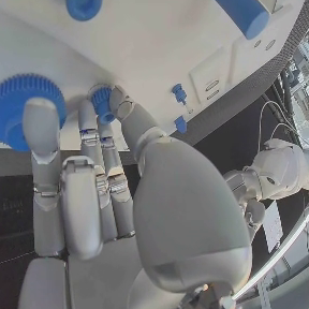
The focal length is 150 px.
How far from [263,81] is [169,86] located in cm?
41.4

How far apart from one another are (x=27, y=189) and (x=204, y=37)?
29.51 inches

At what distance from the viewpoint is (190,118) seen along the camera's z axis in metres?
0.321

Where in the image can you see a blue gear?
[7, 109]

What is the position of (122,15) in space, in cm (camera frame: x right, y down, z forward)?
(-1.8, -6.6, 6.9)

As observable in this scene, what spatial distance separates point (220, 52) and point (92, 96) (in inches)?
5.81

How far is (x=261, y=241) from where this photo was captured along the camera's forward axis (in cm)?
91.0

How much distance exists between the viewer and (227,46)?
0.484ft

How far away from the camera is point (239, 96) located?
1.234ft

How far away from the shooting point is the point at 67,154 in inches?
6.84

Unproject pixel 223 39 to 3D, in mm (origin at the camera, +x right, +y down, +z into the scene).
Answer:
(79, -102, 132)

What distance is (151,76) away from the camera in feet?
0.440

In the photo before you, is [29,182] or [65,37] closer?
[65,37]

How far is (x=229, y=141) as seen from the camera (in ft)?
2.345

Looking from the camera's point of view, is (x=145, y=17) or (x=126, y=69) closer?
(x=145, y=17)

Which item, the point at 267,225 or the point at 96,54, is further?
the point at 267,225

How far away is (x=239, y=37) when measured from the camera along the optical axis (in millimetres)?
139

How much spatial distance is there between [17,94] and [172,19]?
111 mm
